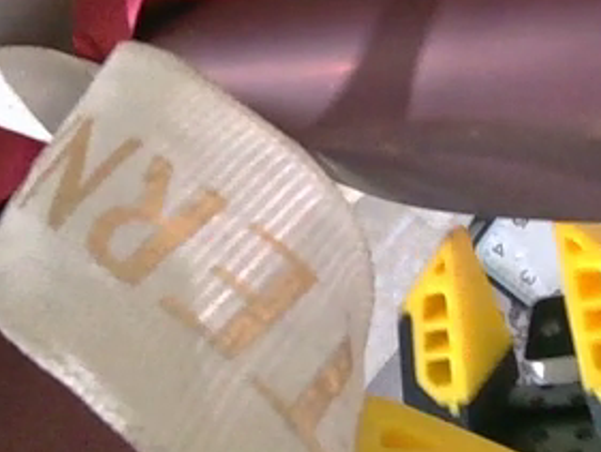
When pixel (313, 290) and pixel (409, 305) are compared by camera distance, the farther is pixel (409, 305).
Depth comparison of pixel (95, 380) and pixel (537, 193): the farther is pixel (537, 193).
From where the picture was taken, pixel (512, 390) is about 0.34 m away.
